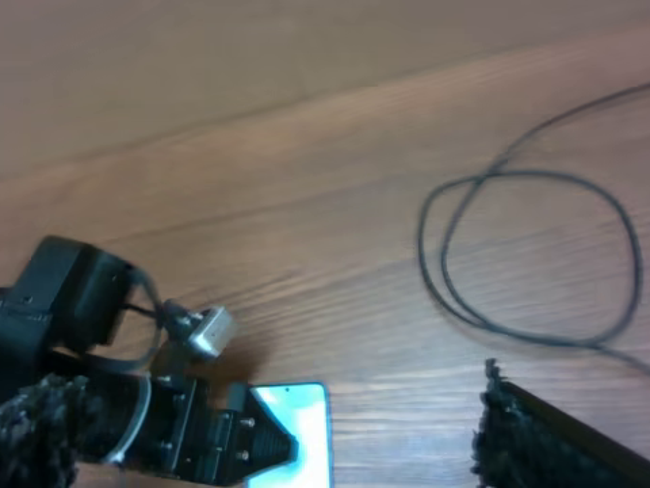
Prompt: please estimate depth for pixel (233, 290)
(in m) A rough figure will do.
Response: 0.48 metres

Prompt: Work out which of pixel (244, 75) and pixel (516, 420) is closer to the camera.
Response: pixel (516, 420)

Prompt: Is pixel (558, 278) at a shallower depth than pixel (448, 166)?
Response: yes

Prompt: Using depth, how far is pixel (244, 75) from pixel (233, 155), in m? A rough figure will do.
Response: 0.10 metres

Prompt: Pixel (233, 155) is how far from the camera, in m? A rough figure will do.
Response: 0.58 metres

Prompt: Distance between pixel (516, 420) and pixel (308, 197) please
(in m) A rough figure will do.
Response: 0.45 metres

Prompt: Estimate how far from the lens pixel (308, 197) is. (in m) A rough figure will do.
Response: 0.52 metres

